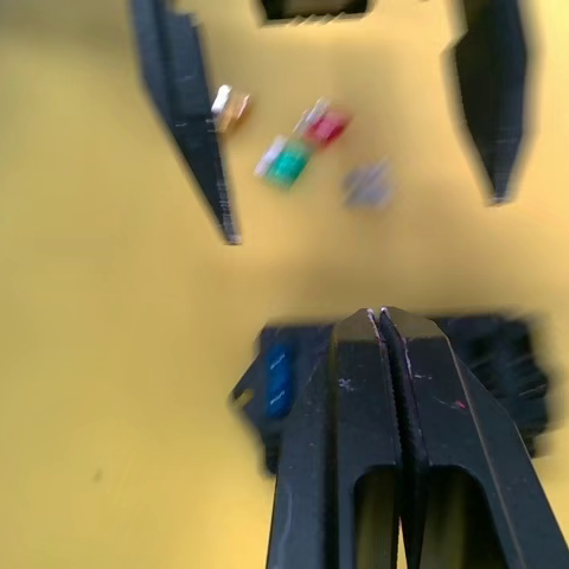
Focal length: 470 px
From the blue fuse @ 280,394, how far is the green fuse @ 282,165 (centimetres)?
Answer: 10.2
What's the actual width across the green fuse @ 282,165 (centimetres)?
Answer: 1.8
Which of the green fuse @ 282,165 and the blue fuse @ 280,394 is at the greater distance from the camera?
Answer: green fuse
